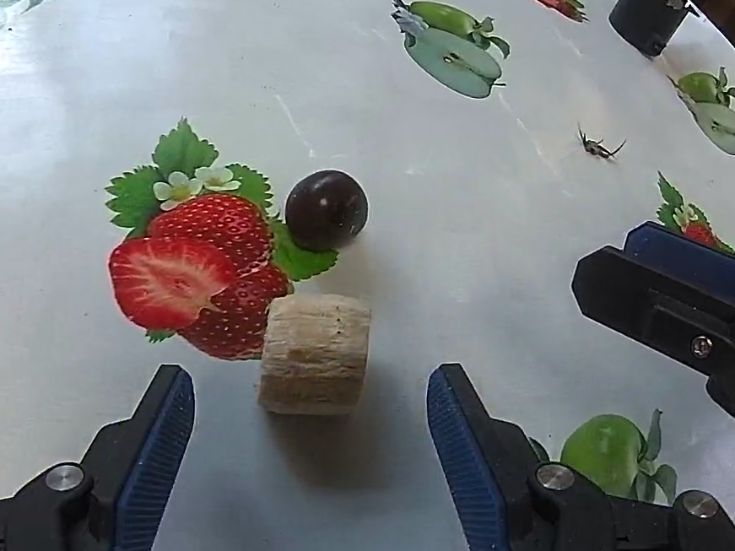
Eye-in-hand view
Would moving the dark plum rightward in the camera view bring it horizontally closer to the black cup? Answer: Yes.
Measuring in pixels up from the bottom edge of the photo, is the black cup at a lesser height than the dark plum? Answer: No.
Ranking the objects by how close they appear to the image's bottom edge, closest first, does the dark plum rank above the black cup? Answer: Yes.
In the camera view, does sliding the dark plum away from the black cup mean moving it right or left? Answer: Left.
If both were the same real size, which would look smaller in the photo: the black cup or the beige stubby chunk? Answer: The black cup.
